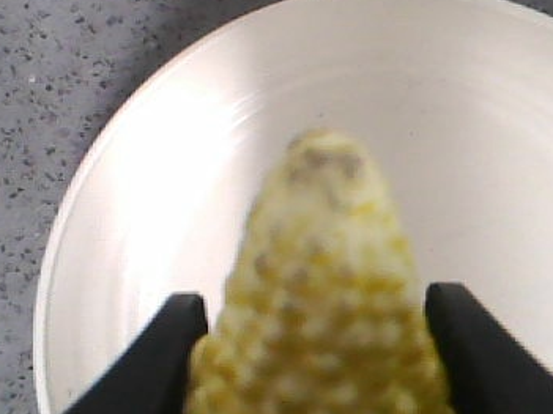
Q1. Depth-wise, how much farther is the spot at column 470, row 52 than the spot at column 84, row 402, in cm?
A1. 11.8

Q2. Work out how far the spot at column 211, row 310 is from the camera's viewpoint. Answer in cm.
A2. 23.9

Q3. Which has more distance from the camera: the spot at column 382, row 0 or the spot at column 27, row 7?
A3. spot at column 27, row 7

Q4. What distance is the spot at column 163, row 99 from the camera at, in cm?
A4. 21.7

Q5. I want to know how far the spot at column 194, row 8 is from the camera. Answer in cm.
A5. 23.5

Q6. I want to know how far the spot at column 27, row 7 is from the spot at column 382, row 0. Answer in cm.
A6. 11.7

